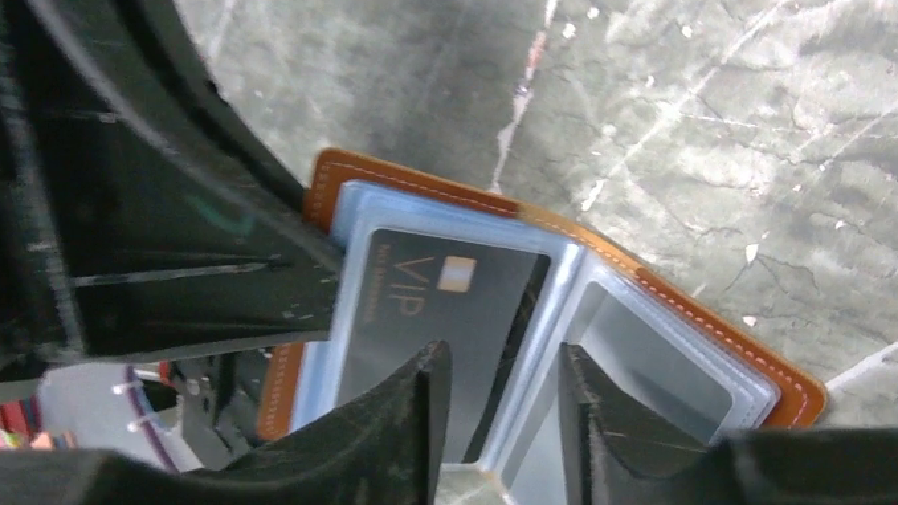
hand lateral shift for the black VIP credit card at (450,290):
1.6 centimeters left
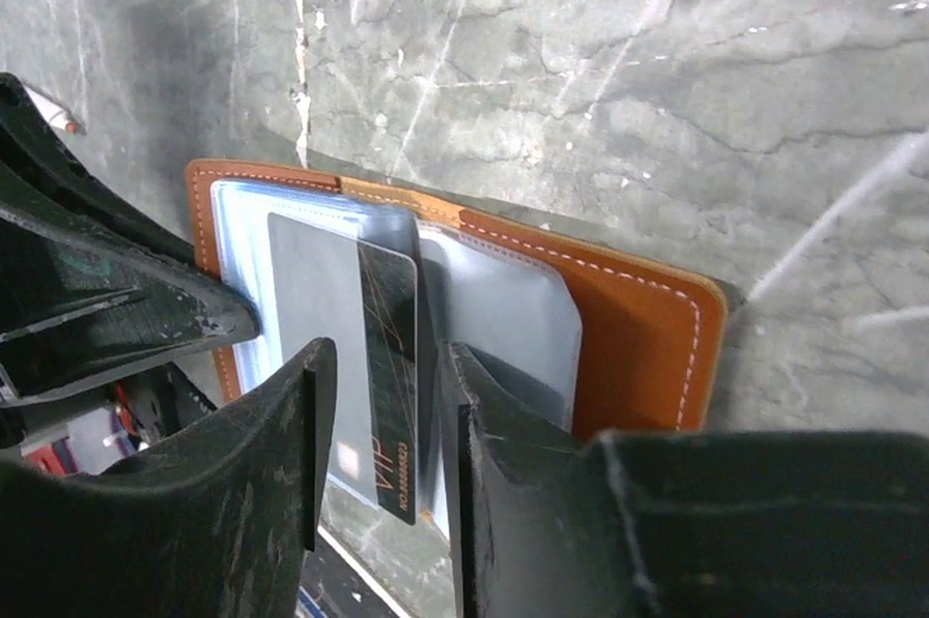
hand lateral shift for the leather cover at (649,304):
4.9 centimeters right
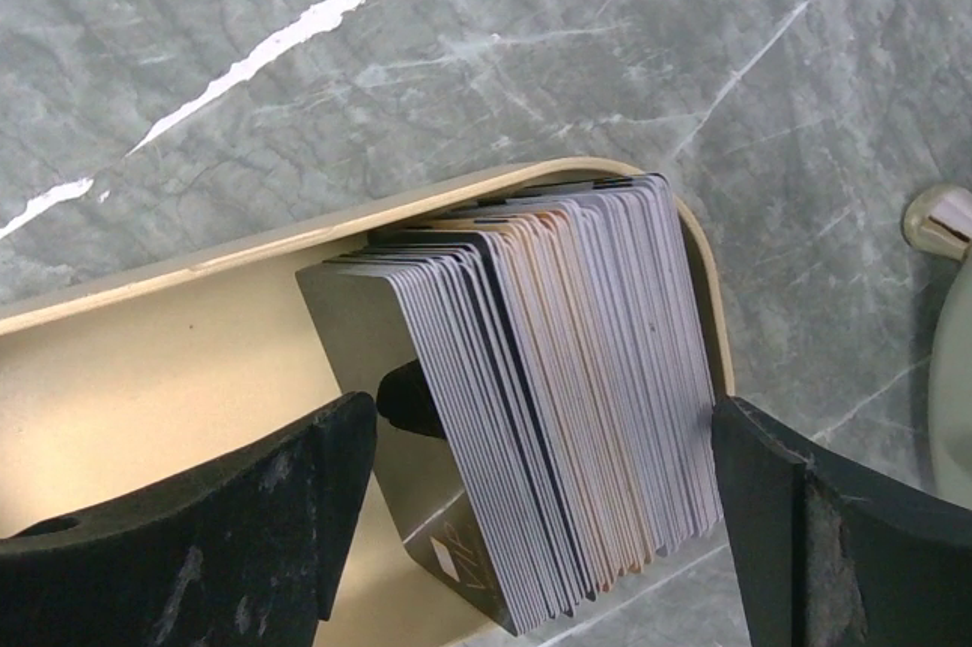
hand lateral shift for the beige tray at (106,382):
10.2 centimeters left
